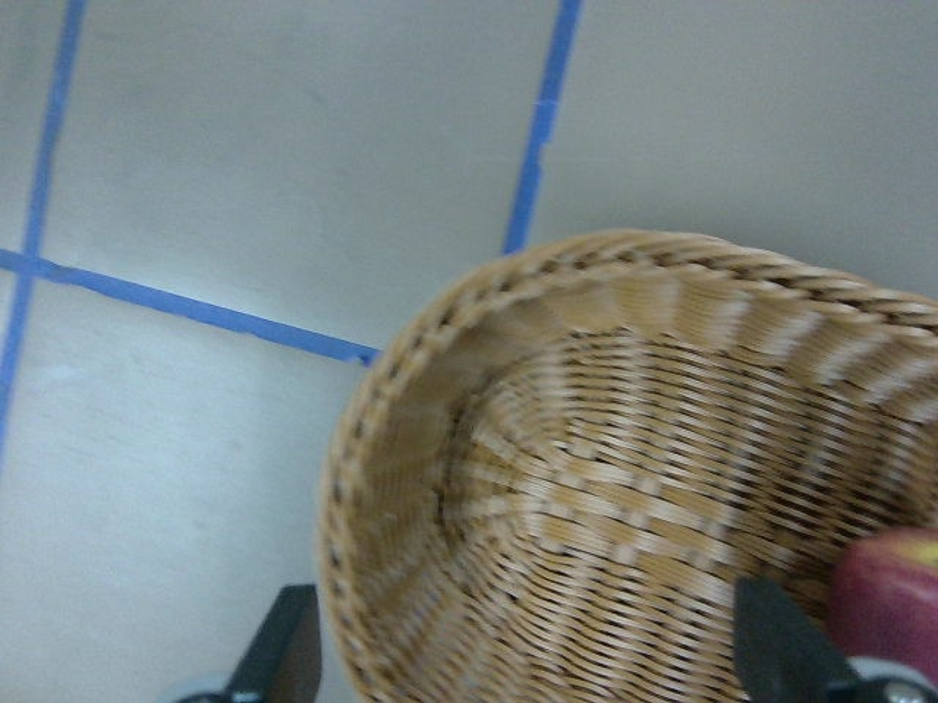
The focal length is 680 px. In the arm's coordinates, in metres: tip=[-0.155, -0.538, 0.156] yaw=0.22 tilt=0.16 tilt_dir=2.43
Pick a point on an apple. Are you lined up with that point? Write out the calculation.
Apple: at (884, 585)
Going straight down, the gripper lands at: (532, 484)
Gap right in the picture ≈ 0.137 m
Gap up in the picture ≈ -0.037 m
Picture right, in the arm's axes = (cos(yaw), sin(yaw)) = (cos(0.22), sin(0.22)) = (0.976, 0.218)
Picture up, in the arm's axes = (-sin(yaw), cos(yaw)) = (-0.218, 0.976)
Move = gap right × picture right + gap up × picture up = 0.137 × (0.976, 0.218) + (-0.037) × (-0.218, 0.976) = (0.142, -0.006) m
New position = tip + move = (-0.155, -0.538) + (0.142, -0.006) = (-0.013, -0.544) m
Length of the move = √(0.142² + (-0.006)²) = 0.142 m
Lined up (within 0.02 m)? 0.142 ≥ 0.02, so no
